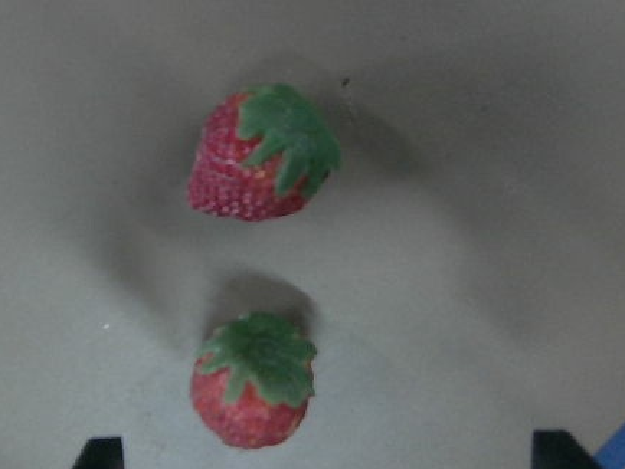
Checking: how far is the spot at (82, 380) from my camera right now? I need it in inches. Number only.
7.1
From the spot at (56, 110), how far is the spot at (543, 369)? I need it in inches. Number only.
5.9
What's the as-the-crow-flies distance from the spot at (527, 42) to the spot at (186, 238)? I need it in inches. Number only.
4.0
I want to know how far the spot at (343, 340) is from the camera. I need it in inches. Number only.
7.3
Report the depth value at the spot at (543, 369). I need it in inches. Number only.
7.6
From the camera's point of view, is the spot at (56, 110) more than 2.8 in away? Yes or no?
yes
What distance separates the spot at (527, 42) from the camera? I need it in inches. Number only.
6.8
